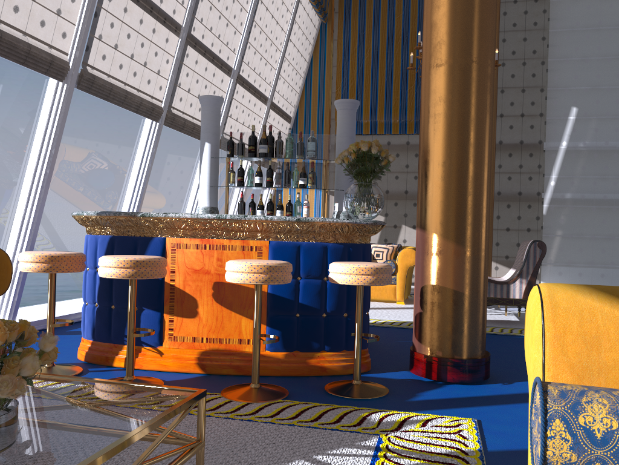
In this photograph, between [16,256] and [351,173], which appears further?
[16,256]

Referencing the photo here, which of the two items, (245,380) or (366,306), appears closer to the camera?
(245,380)

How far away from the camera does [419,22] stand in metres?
9.68

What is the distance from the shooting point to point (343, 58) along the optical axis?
999 centimetres

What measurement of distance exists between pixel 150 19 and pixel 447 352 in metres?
4.27

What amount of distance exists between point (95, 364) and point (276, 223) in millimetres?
1634

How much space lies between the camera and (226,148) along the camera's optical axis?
495 centimetres

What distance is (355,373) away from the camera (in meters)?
3.29

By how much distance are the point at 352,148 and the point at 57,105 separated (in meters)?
2.62

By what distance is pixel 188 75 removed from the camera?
20.7 ft

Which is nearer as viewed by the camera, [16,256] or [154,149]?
[16,256]

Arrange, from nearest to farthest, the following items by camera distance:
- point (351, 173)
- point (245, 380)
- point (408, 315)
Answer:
point (245, 380) < point (351, 173) < point (408, 315)

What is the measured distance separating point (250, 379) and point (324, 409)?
754 millimetres

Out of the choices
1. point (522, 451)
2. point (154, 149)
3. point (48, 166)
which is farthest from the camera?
point (154, 149)

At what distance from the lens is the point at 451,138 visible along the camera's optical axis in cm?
353

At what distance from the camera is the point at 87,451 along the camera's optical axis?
9.39ft

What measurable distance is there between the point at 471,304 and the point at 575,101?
7.05 meters

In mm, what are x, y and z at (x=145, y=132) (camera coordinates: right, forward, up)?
(-2877, 8778, 1731)

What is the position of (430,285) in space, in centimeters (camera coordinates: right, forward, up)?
(73, 359, -32)

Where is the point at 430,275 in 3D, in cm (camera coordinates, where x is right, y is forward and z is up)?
(73, 360, -25)

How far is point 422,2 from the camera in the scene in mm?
9681

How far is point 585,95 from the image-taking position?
907 cm

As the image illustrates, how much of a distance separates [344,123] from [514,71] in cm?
591
